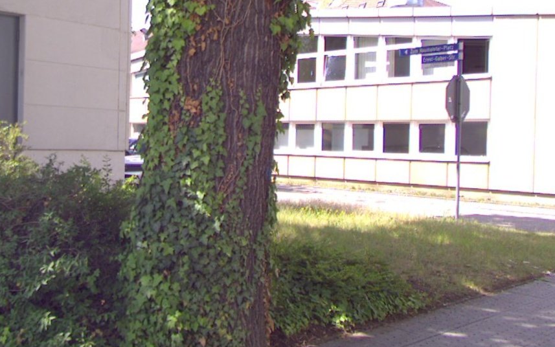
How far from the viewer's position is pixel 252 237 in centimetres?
820

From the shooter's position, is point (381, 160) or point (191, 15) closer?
point (191, 15)

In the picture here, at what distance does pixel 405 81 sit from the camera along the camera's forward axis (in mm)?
23306

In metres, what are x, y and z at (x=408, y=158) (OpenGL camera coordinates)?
(4.19, 0.51, -22.94)

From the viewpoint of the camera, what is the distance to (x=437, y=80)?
22.3 meters

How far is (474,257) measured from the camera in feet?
28.5

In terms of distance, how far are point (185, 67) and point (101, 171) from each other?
176 centimetres

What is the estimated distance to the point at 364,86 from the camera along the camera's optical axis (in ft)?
78.0

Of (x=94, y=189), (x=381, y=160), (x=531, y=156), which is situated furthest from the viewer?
(x=381, y=160)

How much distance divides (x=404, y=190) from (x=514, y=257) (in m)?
13.0

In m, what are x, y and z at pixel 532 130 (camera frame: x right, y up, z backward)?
(7.12, 1.24, -20.66)

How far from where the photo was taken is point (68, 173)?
444 cm

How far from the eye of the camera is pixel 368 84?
2370 cm

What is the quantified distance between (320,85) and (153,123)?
70.8 feet

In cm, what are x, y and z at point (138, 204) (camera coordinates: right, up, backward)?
(-79, -18, -363)

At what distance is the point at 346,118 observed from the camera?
2435cm

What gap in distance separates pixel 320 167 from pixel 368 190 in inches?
124

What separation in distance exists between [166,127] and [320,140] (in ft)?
70.9

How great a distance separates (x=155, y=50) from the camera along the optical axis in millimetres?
3678

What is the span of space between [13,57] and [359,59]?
16183 mm

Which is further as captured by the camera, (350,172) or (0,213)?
(350,172)

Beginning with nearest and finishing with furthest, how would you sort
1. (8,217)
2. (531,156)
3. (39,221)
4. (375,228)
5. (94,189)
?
1. (8,217)
2. (39,221)
3. (94,189)
4. (375,228)
5. (531,156)
